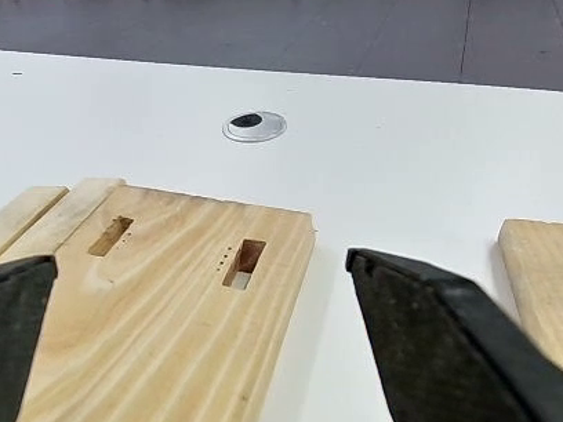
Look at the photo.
Say which is more distant from the camera: the spot at (286, 115) or the spot at (442, 350). spot at (286, 115)
Which is further off, the spot at (225, 323) or the spot at (26, 163)? spot at (26, 163)
Work out how far the spot at (297, 366) is from the camera's viewpoint. (Unit: mm) Just the number. 192
whether the spot at (447, 346) is farther from the viewer than the spot at (28, 155) No
Estimate the distance that separates the spot at (447, 346) and the spot at (297, 366). (Unit: mm) Just the number. 134
Measure the straight-line distance from the spot at (28, 155) to the spot at (26, 163). (Unit: mm) Just the number. 15
